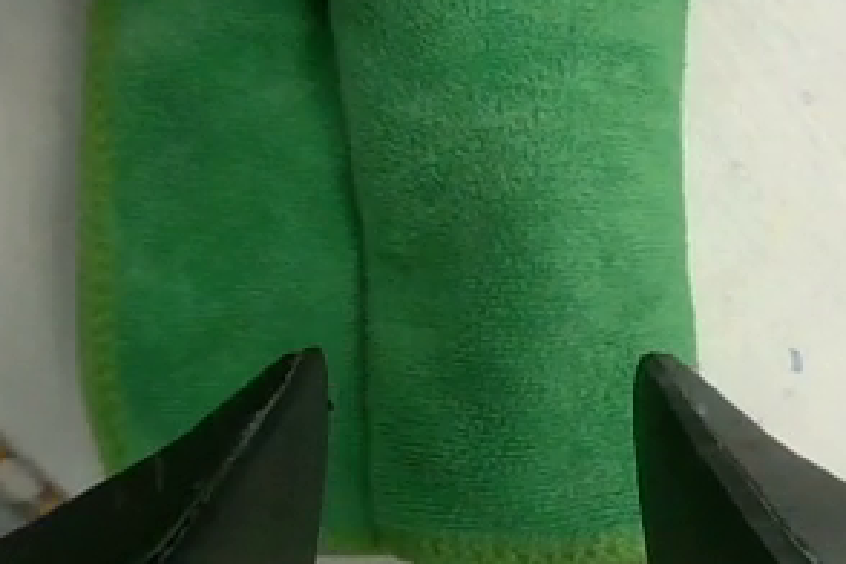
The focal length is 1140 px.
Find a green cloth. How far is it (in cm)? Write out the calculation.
Position in the image: (387, 133)
Edges: (87, 150), (680, 142)
Apparent size = √((680 - 87)² + (150 - 142)²) = 593 px
Physical size ≈ 10.5 cm
Distance = focal length · physical size / apparent size = 1140 · 10.5 / 593 = 20.2 cm
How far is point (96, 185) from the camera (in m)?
0.20
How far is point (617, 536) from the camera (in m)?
0.18
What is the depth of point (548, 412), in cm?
18.4
